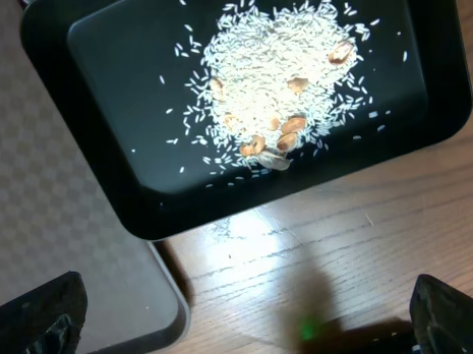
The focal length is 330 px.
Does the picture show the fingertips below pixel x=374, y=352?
no

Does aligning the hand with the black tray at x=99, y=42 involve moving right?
no

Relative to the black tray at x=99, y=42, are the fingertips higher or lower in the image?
lower

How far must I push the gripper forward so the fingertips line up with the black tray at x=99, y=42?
0.202 m

